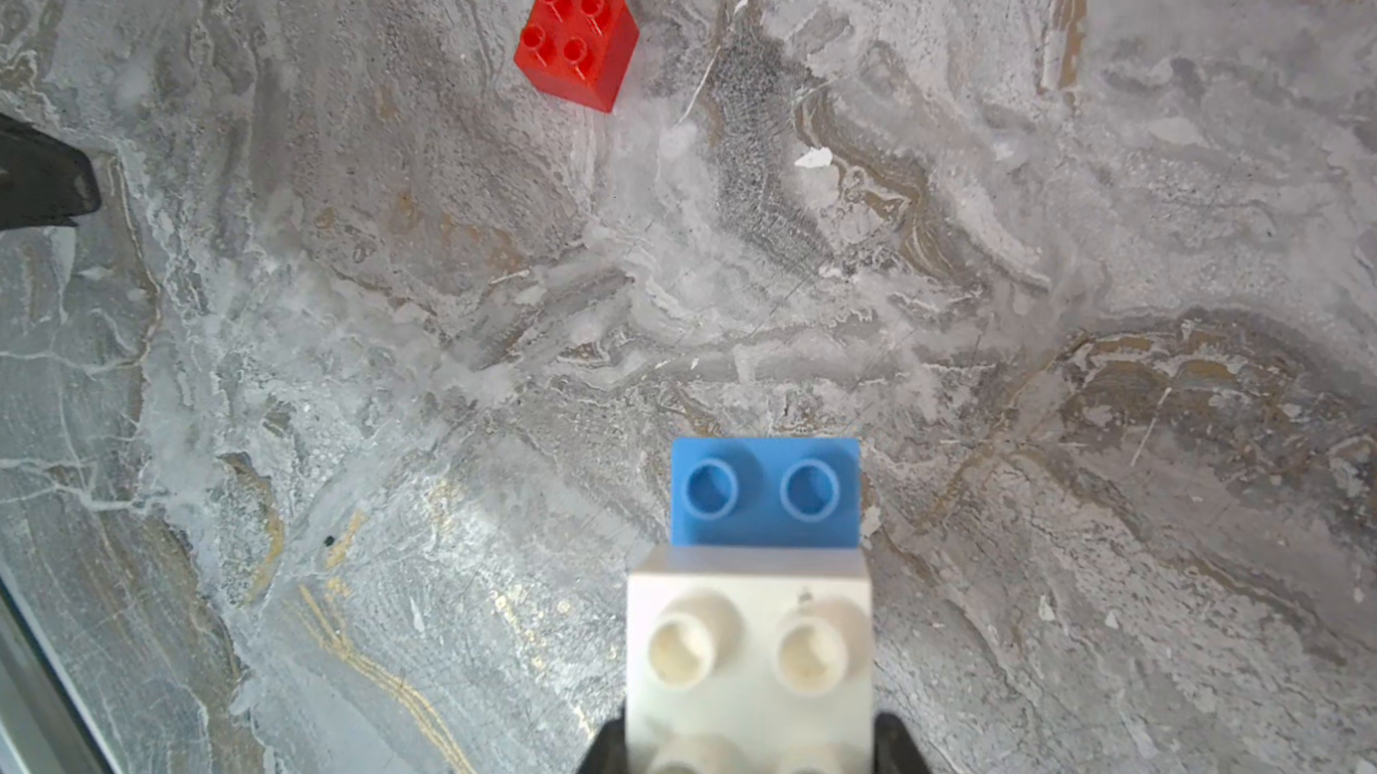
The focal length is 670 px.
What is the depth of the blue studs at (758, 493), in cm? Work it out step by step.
True size ≈ 2.9 cm
Edge pixels: (673, 493), (860, 493)
Size in the image = 860 − 673 = 187 px
Distance from the camera = focal length × true size ÷ size in the image = 670 × 2.9 ÷ 187 = 10.4 cm
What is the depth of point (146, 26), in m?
0.281
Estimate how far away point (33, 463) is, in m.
0.267
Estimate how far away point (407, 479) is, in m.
0.245
